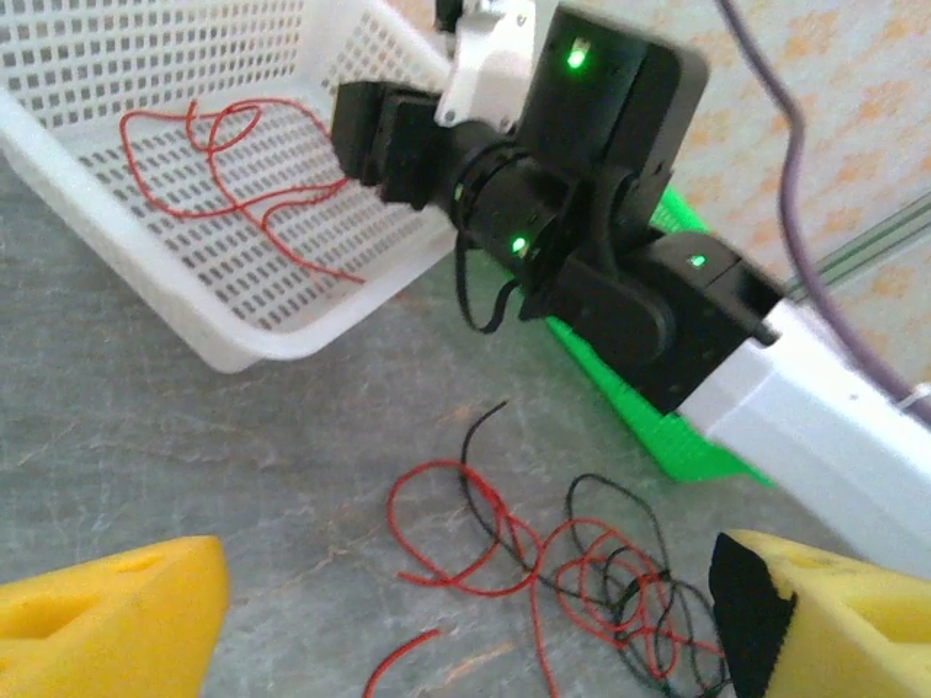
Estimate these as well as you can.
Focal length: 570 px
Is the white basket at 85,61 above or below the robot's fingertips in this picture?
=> The white basket at 85,61 appears above the robot's fingertips in the picture.
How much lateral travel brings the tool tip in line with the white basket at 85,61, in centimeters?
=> About 23.9 centimeters to the left.
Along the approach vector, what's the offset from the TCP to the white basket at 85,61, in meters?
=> Still 0.324 meters.
